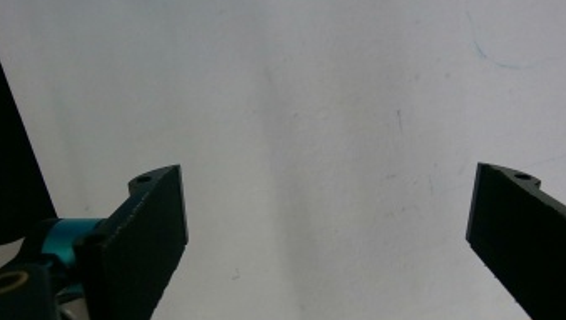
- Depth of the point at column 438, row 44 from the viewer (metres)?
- 0.243 m
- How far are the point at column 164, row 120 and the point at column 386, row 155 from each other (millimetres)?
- 150 mm
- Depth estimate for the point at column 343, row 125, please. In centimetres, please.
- 24.5 cm
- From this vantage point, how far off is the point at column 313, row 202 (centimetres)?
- 24.9 cm
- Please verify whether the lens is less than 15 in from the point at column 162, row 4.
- yes
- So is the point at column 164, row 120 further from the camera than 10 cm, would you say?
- yes
